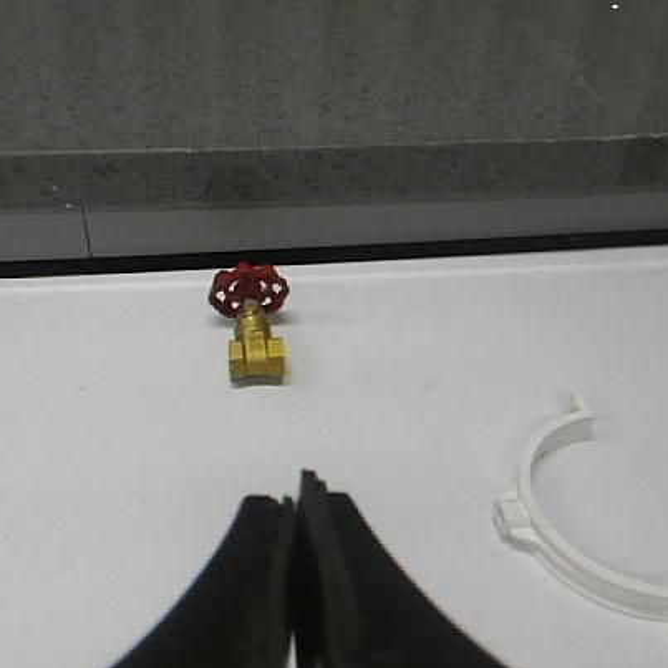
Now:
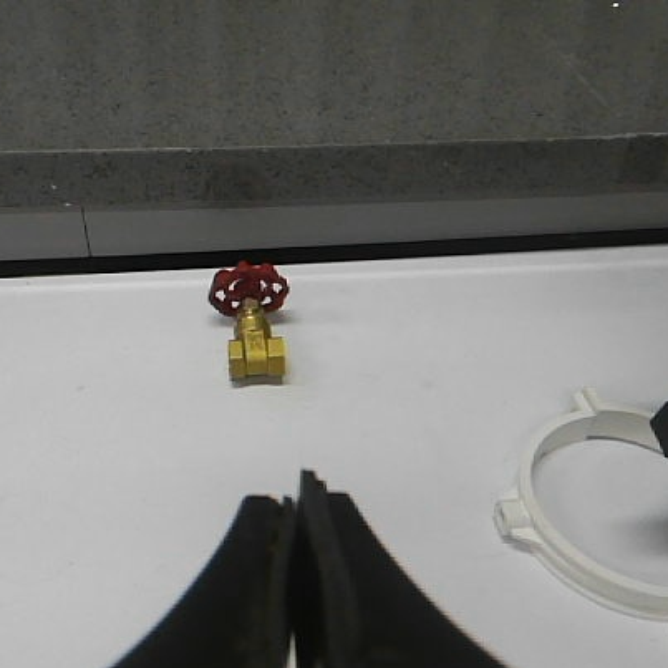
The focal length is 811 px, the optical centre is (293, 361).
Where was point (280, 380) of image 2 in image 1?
[281, 380]
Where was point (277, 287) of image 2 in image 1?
[277, 288]
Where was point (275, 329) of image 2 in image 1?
[276, 329]
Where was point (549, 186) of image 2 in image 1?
[548, 187]
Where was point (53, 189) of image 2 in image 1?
[54, 190]
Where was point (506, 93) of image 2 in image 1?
[506, 95]
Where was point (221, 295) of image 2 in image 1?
[221, 296]
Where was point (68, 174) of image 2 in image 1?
[69, 176]
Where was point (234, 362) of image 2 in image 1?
[234, 362]
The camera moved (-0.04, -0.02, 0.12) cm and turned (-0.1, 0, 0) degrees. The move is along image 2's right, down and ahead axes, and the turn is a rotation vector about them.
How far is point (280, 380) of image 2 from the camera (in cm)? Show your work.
Match in image 1: (281, 380)
Lens distortion: small
Without the rotation = (281, 380) rotated by (0.1, 0, 0) degrees = (281, 379)
Shift in x = 281 - 280 = 1 px, too small to triangulate
Depth by eye ~ 49.9 cm
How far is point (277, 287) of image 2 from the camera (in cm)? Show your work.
Match in image 1: (277, 288)
Lens distortion: small
Without the rotation = (277, 288) rotated by (0.1, 0, 0) degrees = (277, 287)
Shift in x = 277 - 277 = 0 px, too small to triangulate
Depth by eye ~ 52.2 cm
